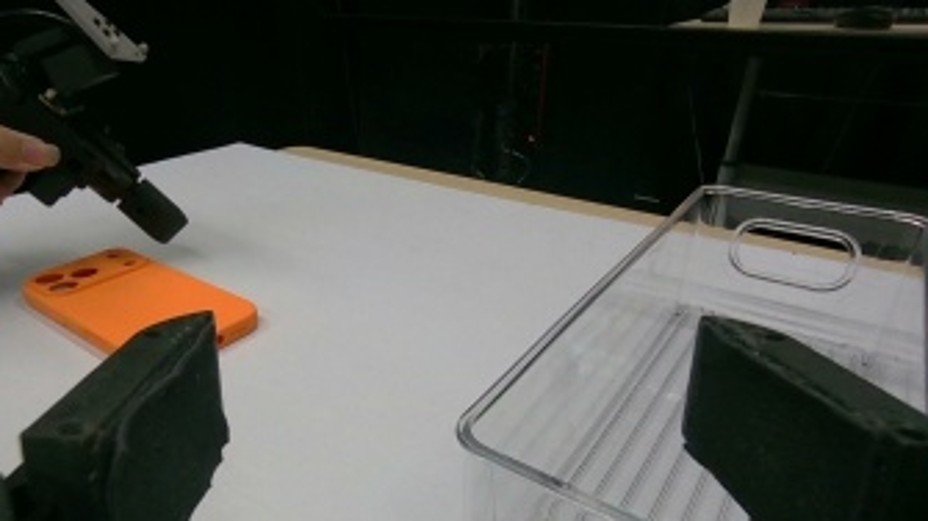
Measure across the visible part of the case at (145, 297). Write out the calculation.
Physical size ≈ 12.0 cm
Edge pixels: (29, 303), (231, 293)
Size in the image = √((231 - 29)² + (303 - 293)²) = 202 px
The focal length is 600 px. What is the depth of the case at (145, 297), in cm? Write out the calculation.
Distance = focal length × physical size / size in the image = 600 × 12.0 / 202 = 35.6 cm
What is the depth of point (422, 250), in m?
0.44
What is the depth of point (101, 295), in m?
0.36
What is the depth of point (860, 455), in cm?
6.6
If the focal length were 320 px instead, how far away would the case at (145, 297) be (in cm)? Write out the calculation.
Distance = focal length × physical size / size in the image = 320 × 12.0 / 202 = 19.0 cm
